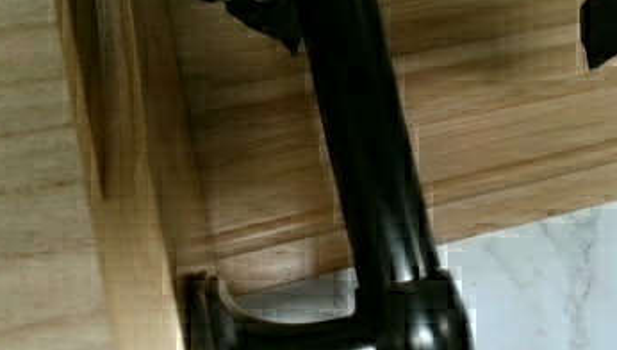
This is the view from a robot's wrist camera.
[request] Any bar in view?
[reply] yes
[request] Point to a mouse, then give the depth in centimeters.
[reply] can't see any mouse
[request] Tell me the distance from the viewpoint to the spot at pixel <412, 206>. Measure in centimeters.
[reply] 12.9
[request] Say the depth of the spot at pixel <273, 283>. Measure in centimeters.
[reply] 20.5
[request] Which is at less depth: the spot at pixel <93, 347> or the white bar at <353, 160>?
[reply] not found
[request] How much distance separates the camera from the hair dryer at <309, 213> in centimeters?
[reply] not in frame
